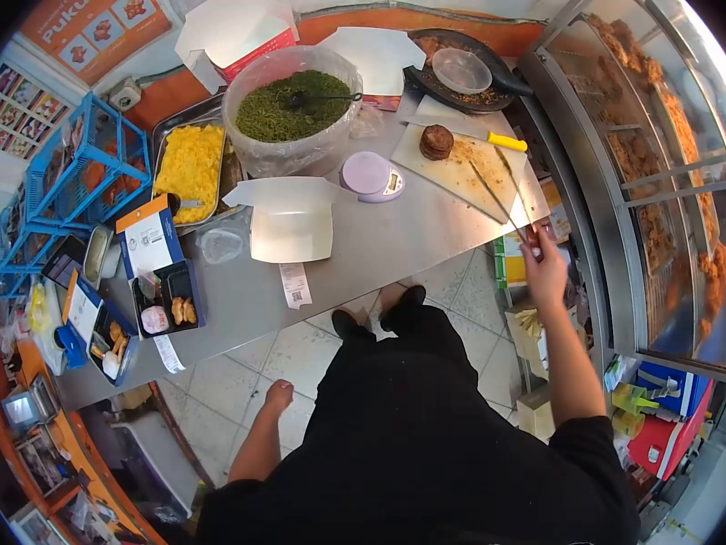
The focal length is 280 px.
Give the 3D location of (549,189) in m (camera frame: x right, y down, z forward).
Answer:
(1.087, -0.498, 1.320)

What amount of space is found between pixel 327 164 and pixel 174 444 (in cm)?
195.7

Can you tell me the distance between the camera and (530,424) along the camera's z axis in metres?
1.176

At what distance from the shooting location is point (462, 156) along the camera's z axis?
0.664 meters

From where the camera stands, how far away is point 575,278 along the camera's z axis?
1.347 m

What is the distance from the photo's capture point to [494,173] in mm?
671

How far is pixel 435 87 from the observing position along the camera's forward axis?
2.081ft

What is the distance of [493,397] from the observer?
5.186ft

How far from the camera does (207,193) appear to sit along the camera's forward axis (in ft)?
1.927

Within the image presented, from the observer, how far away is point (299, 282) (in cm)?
63.2

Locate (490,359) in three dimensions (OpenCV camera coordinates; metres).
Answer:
(0.818, 0.548, 1.597)

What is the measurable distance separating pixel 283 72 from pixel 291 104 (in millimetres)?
91

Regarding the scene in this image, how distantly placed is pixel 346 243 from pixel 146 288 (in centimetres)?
55.7

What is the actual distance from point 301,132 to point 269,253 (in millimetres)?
274

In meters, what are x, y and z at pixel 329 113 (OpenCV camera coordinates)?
(-0.067, -0.318, 0.490)

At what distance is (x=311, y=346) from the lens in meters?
1.490

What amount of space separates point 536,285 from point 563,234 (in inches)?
51.23

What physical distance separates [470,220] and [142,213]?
850 mm
